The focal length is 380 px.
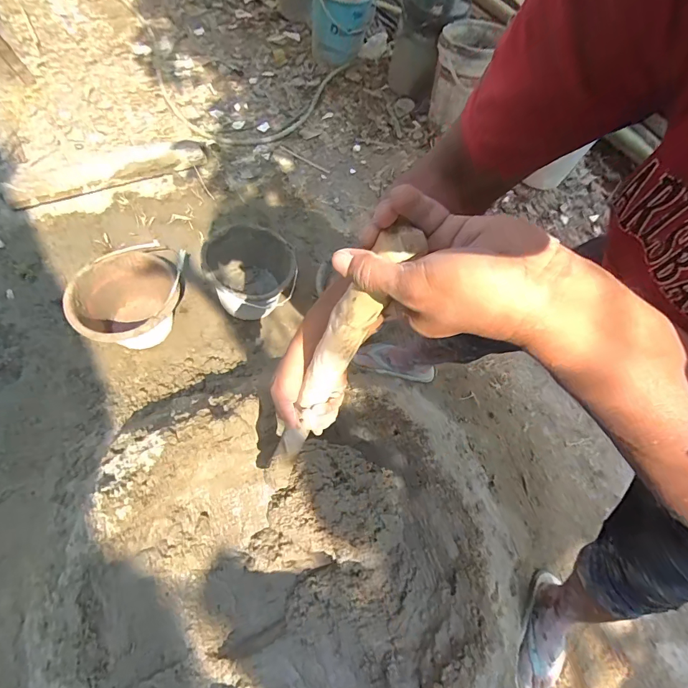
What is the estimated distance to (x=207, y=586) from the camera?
2.885 feet

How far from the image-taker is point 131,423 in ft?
3.50

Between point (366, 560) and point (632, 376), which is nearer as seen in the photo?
point (632, 376)

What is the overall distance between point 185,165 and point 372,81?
1052mm

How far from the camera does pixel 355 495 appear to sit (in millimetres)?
724

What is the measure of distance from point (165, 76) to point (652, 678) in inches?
124.45

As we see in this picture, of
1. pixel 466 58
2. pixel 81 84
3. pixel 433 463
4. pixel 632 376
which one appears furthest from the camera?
pixel 81 84

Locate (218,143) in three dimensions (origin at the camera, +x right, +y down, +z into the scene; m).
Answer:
(-0.592, -0.945, 1.801)

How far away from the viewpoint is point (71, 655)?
66.5 centimetres

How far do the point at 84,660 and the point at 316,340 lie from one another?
0.76 meters

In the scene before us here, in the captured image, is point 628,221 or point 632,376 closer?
point 632,376

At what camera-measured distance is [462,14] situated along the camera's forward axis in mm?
1721

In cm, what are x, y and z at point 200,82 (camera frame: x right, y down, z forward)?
(-77.7, -141.4, 206.6)

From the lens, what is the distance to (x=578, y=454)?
1225 mm

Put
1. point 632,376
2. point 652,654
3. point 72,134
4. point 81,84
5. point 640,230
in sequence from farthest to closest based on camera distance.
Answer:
point 81,84
point 72,134
point 652,654
point 640,230
point 632,376

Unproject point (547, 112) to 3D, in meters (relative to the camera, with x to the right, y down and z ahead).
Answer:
(0.136, -0.155, 0.259)

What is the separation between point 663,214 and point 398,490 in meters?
0.65

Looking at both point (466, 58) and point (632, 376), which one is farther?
point (466, 58)

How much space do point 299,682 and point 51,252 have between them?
1560 mm

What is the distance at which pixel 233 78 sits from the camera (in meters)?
2.07

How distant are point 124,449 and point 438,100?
5.980 ft

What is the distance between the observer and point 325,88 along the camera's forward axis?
6.425 feet

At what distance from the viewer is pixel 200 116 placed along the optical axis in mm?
1916
